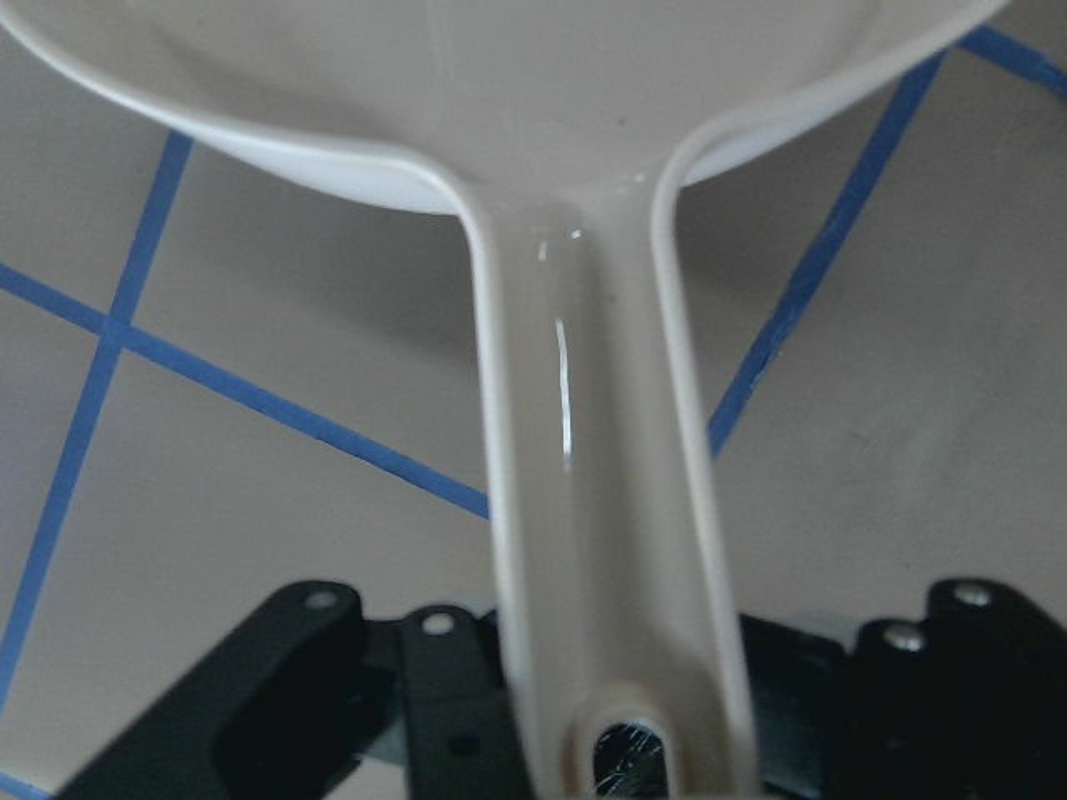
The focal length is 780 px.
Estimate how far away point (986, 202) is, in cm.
29.6
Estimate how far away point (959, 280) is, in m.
0.303
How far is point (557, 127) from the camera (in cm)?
19.0
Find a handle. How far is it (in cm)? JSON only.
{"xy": [617, 607], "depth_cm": 12.6}
